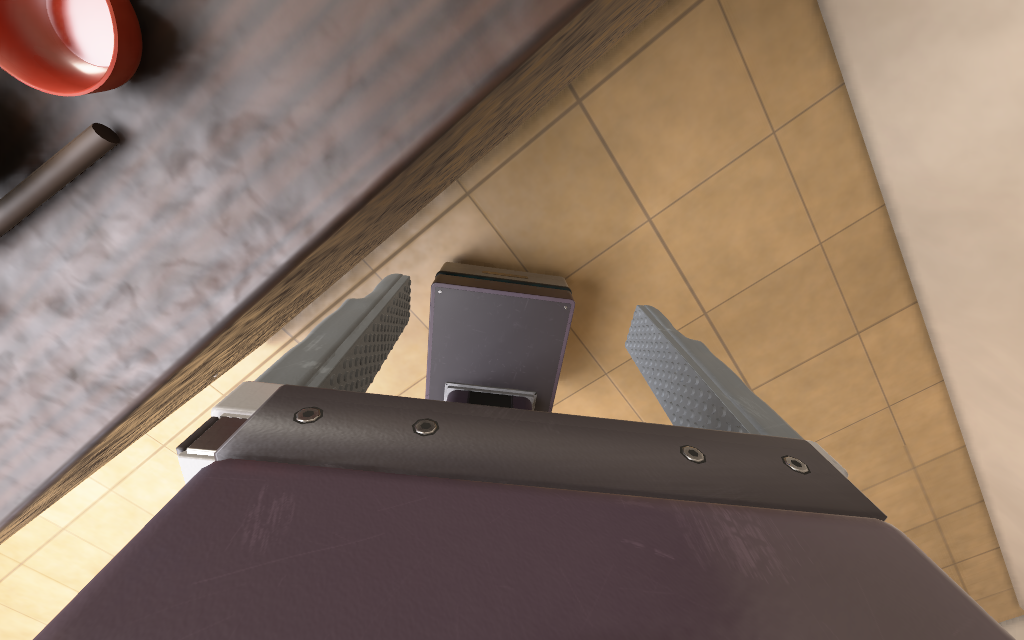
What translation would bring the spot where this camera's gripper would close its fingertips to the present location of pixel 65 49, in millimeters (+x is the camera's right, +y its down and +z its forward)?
(-311, -181, 68)

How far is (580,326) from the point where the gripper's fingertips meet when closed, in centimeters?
113.8

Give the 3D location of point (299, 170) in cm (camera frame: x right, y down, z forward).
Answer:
(-16.8, -11.8, 29.3)

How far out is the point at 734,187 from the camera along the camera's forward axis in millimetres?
1116

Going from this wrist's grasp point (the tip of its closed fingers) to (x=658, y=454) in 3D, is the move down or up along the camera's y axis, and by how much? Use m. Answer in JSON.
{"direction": "down", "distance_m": 0.029}

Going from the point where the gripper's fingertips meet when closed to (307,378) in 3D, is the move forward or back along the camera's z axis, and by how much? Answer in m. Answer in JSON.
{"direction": "back", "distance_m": 0.093}

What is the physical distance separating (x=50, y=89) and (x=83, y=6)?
6.2 cm

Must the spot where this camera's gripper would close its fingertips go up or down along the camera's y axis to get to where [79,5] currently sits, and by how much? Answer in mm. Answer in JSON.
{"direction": "up", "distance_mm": 204}

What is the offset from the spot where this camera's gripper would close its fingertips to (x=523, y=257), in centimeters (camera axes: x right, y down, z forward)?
(3.2, -19.8, 101.2)

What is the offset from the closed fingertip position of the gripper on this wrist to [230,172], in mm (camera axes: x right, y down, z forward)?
(-228, -113, 108)

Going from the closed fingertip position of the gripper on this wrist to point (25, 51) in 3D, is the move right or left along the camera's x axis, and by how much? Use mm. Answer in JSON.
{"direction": "left", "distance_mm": 323}

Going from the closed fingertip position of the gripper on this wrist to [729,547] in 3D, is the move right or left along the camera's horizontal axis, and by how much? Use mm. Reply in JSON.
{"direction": "right", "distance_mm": 26}

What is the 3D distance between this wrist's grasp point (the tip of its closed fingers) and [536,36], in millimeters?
209

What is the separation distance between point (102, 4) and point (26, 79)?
68mm

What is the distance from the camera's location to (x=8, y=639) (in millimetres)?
2039

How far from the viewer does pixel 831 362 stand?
1.37m

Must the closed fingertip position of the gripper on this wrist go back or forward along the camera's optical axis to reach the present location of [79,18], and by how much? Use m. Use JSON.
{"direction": "forward", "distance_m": 0.062}

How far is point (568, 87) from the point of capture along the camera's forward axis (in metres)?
1.01

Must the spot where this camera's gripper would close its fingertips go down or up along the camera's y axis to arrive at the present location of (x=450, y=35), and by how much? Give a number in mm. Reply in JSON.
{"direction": "up", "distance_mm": 195}

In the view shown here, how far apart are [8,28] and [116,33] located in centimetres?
8.6
